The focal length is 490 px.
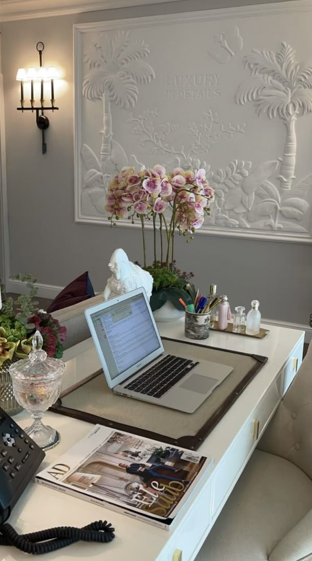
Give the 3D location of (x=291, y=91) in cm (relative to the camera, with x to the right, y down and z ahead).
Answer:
(95, -132, 345)

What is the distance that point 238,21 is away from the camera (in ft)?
11.6

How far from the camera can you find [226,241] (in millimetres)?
3896

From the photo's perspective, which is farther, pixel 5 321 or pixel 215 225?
pixel 215 225

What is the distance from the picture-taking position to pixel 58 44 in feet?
14.1

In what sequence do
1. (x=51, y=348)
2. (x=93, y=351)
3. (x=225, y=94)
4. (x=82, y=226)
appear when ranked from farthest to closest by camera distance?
(x=82, y=226) > (x=225, y=94) > (x=93, y=351) > (x=51, y=348)

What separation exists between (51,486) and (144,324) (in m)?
0.67

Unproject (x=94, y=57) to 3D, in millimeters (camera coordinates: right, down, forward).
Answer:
(-511, -1852, 4119)

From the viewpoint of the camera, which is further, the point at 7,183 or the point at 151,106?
the point at 7,183

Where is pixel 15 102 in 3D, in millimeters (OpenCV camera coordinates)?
(-1310, -1651, 4609)

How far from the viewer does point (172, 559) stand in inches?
32.3

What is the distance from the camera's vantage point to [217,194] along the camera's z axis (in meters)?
3.84

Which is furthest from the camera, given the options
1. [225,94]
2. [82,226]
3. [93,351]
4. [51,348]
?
[82,226]

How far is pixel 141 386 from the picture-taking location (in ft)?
4.30

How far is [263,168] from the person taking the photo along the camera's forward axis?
363 cm

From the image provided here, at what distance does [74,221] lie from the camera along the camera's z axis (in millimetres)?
4500

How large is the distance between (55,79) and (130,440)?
3.99 m

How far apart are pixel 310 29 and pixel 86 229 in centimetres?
236

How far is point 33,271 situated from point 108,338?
369 cm

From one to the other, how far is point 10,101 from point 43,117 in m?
0.45

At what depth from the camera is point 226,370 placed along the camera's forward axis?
1.45 metres

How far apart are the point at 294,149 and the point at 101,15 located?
77.8 inches

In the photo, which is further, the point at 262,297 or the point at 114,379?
the point at 262,297
